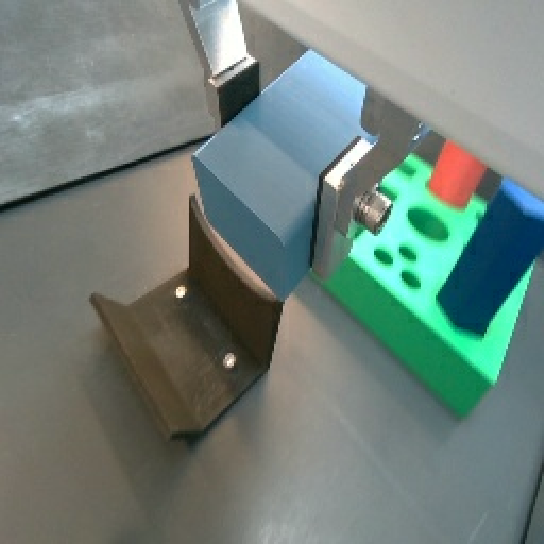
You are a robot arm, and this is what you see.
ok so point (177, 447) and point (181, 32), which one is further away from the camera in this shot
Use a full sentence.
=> Of point (177, 447) and point (181, 32), the more remote from the camera is point (181, 32).
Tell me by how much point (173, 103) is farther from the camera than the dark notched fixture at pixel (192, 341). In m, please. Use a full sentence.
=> The distance from the camera to point (173, 103) minus the distance to the dark notched fixture at pixel (192, 341) comes out to 0.178 m.
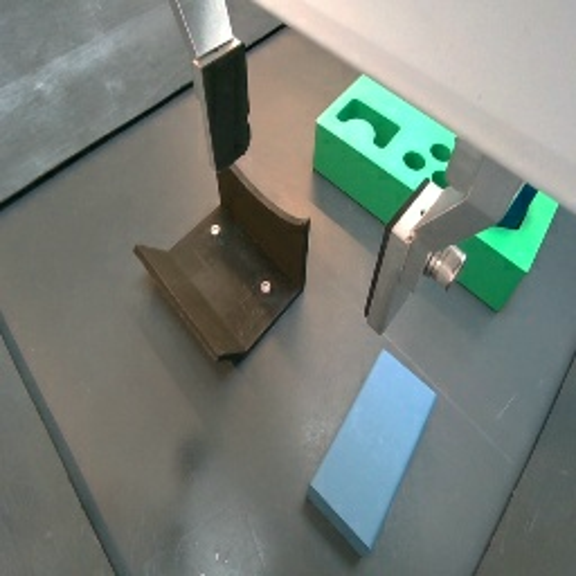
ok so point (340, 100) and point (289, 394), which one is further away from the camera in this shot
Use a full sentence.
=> Of point (340, 100) and point (289, 394), the more remote from the camera is point (340, 100).
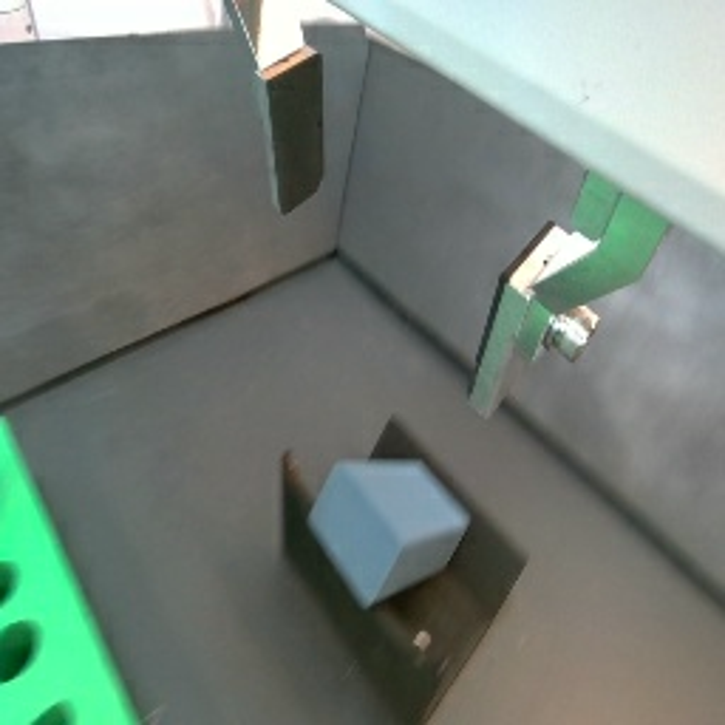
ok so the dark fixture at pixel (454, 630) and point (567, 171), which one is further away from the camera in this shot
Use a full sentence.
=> Of the dark fixture at pixel (454, 630) and point (567, 171), the more remote from the camera is point (567, 171).
